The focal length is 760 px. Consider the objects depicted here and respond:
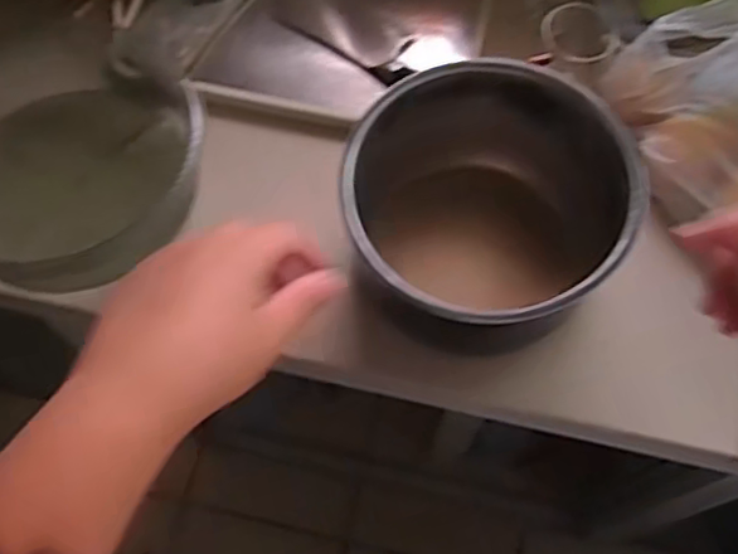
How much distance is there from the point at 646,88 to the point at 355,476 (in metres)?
0.938

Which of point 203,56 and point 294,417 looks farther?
point 294,417

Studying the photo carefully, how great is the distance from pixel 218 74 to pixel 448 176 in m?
0.268

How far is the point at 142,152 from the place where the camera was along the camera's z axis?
75.9 centimetres

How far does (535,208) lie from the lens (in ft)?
2.305

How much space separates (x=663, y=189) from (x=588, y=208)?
0.092 m

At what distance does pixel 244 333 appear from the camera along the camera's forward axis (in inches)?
13.39

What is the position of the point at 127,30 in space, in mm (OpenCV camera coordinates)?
(-256, -261, 809)

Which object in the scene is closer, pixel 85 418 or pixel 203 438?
pixel 85 418

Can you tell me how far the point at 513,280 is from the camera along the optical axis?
73.1 cm

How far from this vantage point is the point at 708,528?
1.366 metres

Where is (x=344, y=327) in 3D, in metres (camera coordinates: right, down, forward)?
(-0.023, 0.047, 0.700)

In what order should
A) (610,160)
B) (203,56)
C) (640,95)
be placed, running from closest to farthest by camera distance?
(610,160)
(640,95)
(203,56)

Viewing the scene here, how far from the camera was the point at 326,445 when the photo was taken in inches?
55.68

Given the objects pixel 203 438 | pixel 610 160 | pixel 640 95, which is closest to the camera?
pixel 610 160

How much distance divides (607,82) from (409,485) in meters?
0.891

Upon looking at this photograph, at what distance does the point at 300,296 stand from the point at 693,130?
48.4 centimetres

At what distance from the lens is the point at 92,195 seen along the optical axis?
29.45 inches

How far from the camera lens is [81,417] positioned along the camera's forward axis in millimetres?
287

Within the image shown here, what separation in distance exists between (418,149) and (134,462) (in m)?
0.495

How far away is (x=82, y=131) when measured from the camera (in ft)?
2.526

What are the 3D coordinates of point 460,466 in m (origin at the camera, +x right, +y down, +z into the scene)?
(0.166, 0.346, 1.390)

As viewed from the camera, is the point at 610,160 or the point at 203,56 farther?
the point at 203,56
